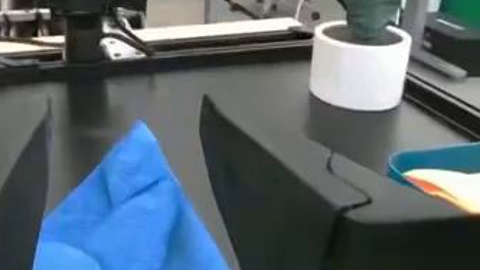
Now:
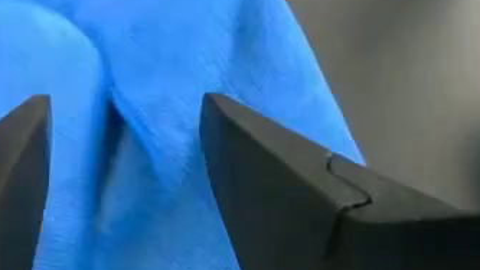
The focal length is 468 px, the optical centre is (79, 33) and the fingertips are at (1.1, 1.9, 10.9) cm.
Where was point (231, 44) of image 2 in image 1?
[165, 250]
